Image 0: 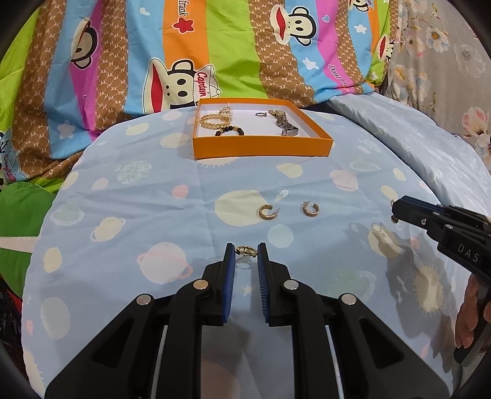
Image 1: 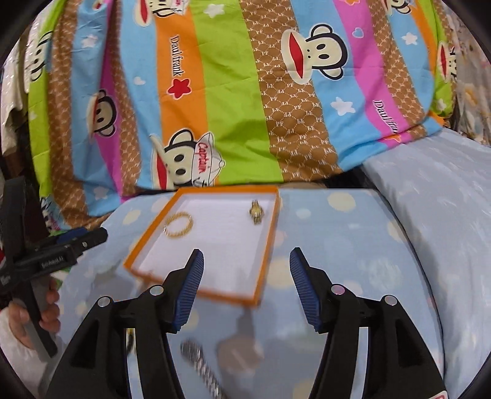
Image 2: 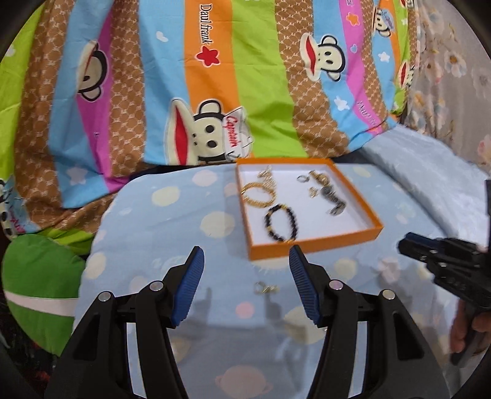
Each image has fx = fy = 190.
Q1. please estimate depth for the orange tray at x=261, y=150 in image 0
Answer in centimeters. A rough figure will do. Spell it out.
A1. Twenty-five centimetres.

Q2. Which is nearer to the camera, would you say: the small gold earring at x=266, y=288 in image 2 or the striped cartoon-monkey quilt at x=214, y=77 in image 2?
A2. The small gold earring.

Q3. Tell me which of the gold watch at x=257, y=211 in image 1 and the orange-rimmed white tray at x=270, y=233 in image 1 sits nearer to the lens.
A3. The orange-rimmed white tray.

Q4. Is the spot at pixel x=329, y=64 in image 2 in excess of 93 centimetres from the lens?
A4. No.

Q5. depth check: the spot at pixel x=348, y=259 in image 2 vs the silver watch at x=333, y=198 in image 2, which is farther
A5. The silver watch at x=333, y=198 in image 2.

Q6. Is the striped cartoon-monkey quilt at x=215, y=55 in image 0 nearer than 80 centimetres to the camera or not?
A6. Yes.

